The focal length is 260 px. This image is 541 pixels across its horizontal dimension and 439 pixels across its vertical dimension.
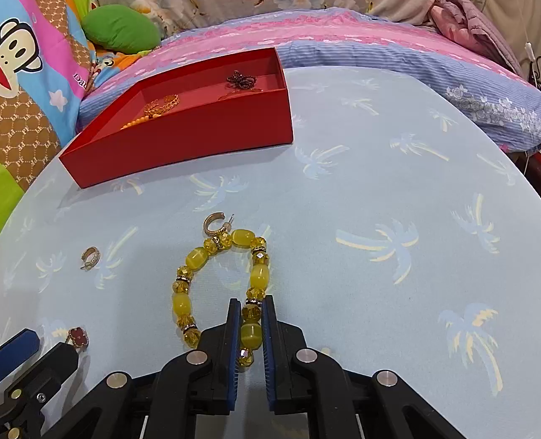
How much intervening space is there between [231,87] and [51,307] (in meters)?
0.362

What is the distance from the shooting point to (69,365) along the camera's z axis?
0.090 meters

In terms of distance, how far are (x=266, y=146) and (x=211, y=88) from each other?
0.749ft

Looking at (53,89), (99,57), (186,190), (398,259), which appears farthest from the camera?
(99,57)

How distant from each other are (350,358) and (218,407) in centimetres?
6.7

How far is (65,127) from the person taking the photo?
15.84 inches

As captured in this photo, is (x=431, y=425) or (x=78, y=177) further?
(x=78, y=177)

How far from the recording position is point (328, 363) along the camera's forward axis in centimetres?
7.0

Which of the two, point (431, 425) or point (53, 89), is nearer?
point (431, 425)

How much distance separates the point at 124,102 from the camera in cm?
32.8

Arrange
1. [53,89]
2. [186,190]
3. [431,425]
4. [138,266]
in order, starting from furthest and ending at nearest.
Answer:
1. [53,89]
2. [186,190]
3. [138,266]
4. [431,425]

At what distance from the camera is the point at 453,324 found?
100 mm

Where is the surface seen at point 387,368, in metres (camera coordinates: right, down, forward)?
(0.054, 0.065, 0.094)

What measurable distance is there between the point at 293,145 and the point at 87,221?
19.8 cm

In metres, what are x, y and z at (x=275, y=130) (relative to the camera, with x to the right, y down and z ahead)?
(0.005, -0.074, 0.207)

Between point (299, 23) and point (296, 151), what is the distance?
84.4cm

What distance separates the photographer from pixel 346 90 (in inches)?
11.66

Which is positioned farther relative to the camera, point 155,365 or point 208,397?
point 155,365

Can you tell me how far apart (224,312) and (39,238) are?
237 millimetres

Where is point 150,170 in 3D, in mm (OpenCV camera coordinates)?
(-115, -50, 229)

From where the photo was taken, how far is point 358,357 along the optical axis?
0.101m

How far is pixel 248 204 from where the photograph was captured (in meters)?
0.176

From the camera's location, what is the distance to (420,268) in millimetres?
125
